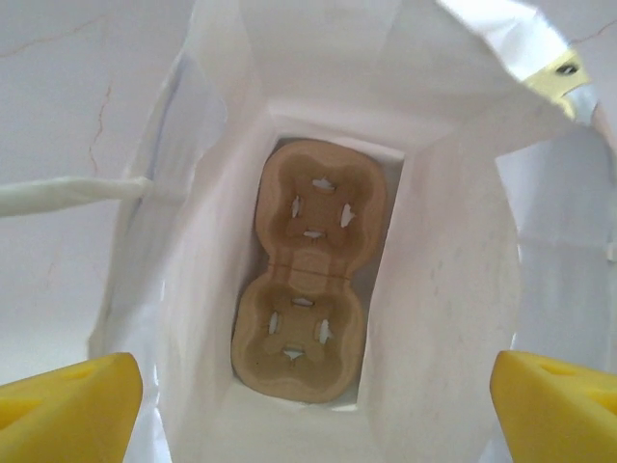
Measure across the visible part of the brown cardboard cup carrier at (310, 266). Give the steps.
True span ≈ 21.3 cm
Edge pixels: (288, 398), (332, 143)
Span in the image = √((332 − 288)² + (398 − 143)²) = 259 px
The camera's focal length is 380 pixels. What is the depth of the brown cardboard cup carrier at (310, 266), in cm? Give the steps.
Depth = focal length × true span ÷ span in the image = 380 × 21.3 ÷ 259 = 31.3 cm
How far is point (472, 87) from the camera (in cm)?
16.4
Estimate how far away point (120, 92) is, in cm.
36.2
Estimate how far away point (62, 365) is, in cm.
36.5
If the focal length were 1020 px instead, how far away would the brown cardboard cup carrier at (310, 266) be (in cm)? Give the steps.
Depth = focal length × true span ÷ span in the image = 1020 × 21.3 ÷ 259 = 83.9 cm
